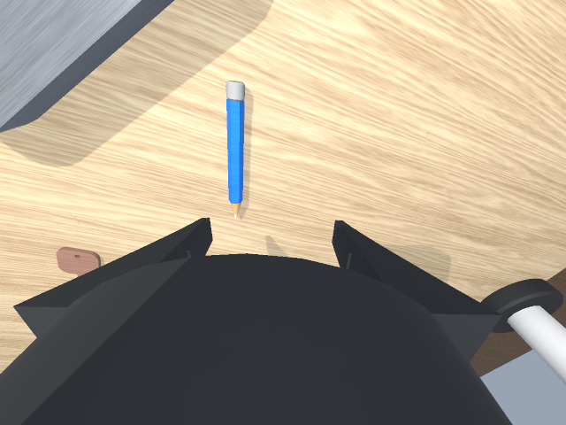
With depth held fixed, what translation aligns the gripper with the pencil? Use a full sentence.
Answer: Before approaching the pencil, the arm must first move 22 mm to the left and 37 mm up.
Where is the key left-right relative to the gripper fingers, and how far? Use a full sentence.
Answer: With respect to the gripper tips, the lateral displacement of the key is 154 mm to the left.
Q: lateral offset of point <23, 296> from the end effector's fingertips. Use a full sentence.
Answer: Laterally, point <23, 296> lies away from the gripper tips by 219 mm to the left.
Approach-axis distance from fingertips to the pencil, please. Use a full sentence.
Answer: Depth-wise, along the approach, the pencil lies in front of the fingers by 36 mm.
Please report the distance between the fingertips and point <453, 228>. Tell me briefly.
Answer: Straight-line range from the fingertips to point <453, 228>: 183 mm.
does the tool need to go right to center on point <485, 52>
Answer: yes
